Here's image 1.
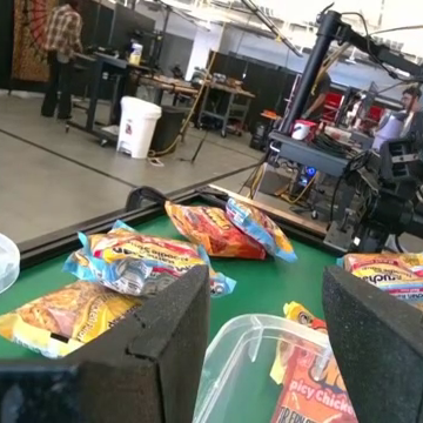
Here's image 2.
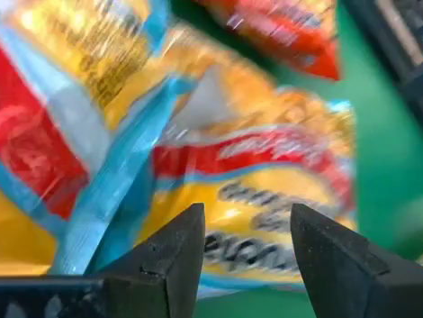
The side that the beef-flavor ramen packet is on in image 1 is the left.
